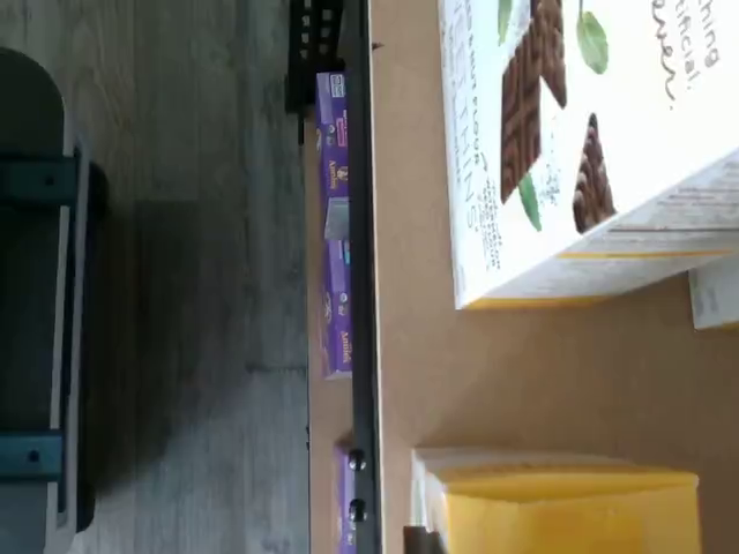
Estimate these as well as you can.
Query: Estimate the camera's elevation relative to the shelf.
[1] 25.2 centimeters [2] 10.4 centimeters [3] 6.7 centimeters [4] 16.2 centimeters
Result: 1
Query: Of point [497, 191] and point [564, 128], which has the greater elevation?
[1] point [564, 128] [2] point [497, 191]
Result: 1
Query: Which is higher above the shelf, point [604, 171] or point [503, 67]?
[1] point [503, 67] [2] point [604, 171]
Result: 2
